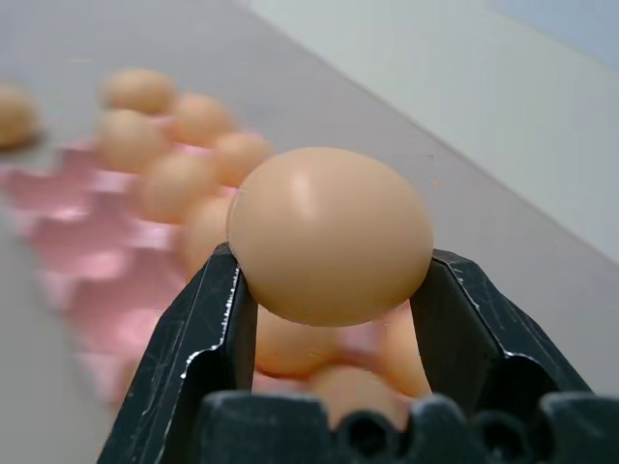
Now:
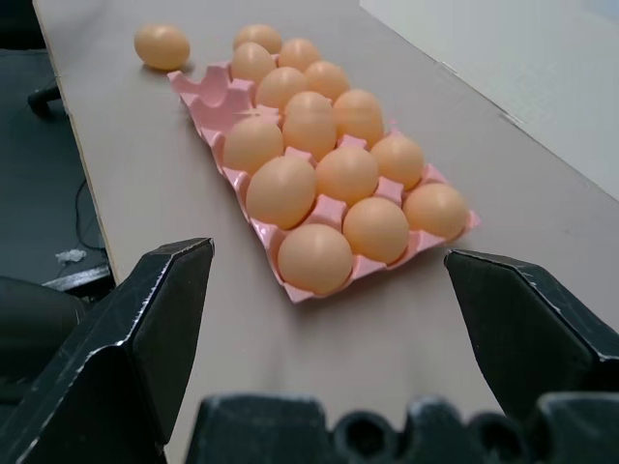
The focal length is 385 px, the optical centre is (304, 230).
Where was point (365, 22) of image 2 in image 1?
[278, 51]
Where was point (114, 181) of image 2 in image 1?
out of view
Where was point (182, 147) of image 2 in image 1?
[28, 288]
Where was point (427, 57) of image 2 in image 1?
[359, 95]
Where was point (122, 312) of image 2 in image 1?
on the gripper
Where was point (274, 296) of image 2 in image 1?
out of view
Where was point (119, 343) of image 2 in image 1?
on the gripper
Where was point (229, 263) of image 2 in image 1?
out of view
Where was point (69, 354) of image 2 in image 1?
on the gripper
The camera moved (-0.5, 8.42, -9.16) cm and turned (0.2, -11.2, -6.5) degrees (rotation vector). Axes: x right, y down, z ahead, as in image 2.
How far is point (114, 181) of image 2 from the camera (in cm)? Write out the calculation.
Match in image 1: out of view, so can't triangulate
Depth by eye: about 27.6 cm
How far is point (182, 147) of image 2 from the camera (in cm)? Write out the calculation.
Match in image 1: (28, 288)
Lens distortion: small
Without the rotation = (28, 288) rotated by (-0.2, 11.2, 6.5) degrees = (125, 259)
Parallax in y = 259 - 147 = 112 px
Pixels from centre = 259 - 230 = 29 px
Depth = (focal length * move down - pixels from centre * move ahead) / parallax = (385 * 8.42 - 29 * (-9.16)) / 112 = (3241.7 - (-265.64)) / 112 = 3507.34 / 112 = 31.3 cm
